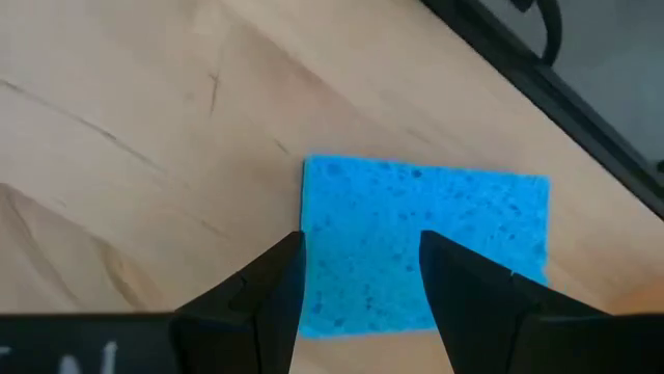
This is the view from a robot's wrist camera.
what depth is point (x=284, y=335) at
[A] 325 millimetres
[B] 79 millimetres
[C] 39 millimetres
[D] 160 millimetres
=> [B]
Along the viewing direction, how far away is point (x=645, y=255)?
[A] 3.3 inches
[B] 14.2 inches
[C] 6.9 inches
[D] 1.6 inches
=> [C]
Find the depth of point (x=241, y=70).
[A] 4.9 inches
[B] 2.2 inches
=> [A]
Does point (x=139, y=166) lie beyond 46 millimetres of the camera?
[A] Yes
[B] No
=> [A]
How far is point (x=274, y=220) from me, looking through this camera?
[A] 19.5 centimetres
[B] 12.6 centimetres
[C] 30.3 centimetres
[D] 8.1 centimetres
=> [B]
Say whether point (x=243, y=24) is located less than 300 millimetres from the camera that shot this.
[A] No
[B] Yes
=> [B]
